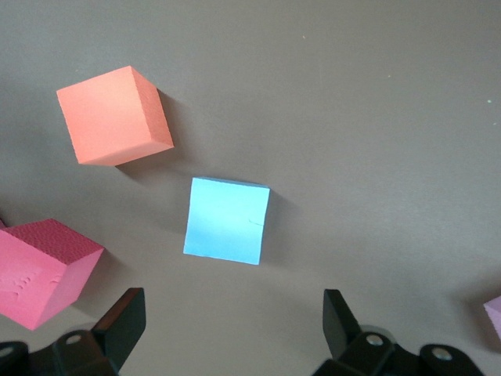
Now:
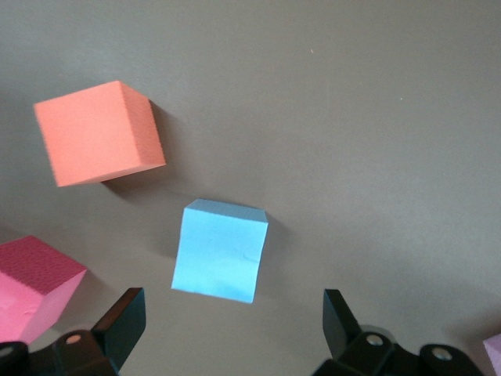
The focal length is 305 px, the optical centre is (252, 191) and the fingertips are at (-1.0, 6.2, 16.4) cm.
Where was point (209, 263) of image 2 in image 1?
[217, 229]
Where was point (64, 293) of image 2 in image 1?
[85, 267]
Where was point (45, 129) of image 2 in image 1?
[65, 112]
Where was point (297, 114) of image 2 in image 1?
[293, 95]
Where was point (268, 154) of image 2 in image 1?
[267, 133]
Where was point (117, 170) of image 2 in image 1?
[131, 146]
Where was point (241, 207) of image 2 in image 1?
[245, 182]
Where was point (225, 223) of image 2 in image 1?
[230, 190]
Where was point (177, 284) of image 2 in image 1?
[188, 250]
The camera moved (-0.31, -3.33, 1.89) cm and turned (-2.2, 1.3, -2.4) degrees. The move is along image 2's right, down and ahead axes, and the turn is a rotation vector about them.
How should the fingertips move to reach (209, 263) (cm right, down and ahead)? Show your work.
In image 1: (217, 229)
Lens distortion: small
With the camera's turn undone = (217, 229) rotated by (2.2, -1.3, 2.4) degrees = (209, 216)
Shift in y = 216 - 263 = -47 px
Pixels from centre = 216 - 191 = 25 px
Depth = (focal length * move down - pixels from centre * move ahead) / shift = (305 * (-3.33) - 25 * 1.89) / (-47) = (-1015.65 - 47.25) / (-47) = -1062.9 / (-47) = 22.6 cm
Right of the camera = (x - centre x) * depth / focal length = (209 - 252) * 22.6 / 305 = -3.2 cm
Down from the camera = (y - centre y) * depth / focal length = (263 - 191) * 22.6 / 305 = 5.3 cm
Offset = (right, down, depth) - fingertips = (-3.2, 5.3, 22.6) - (-1.0, 6.2, 16.4) = (-2.2, -0.9, 6.2) cm
If I closed now, would that point be between the fingertips? no
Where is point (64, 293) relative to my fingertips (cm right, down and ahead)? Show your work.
In image 1: (85, 267)
Lens distortion: small
With the camera's turn undone = (85, 267) rotated by (2.2, -1.3, 2.4) degrees = (75, 248)
Shift in y = 248 - 293 = -45 px
Pixels from centre = 248 - 191 = 57 px
Depth = (focal length * move down - pixels from centre * move ahead) / shift = (305 * (-3.33) - 57 * 1.89) / (-45) = (-1015.65 - 107.73) / (-45) = -1123.38 / (-45) = 25.0 cm
Right of the camera: about -15.6 cm
Down from the camera: about 8.5 cm
Offset = (right, down, depth) - fingertips = (-15.6, 8.5, 25.0) - (-1.0, 6.2, 16.4) = (-14.6, 2.3, 8.6) cm
If I closed now, would that point be between the fingertips? no
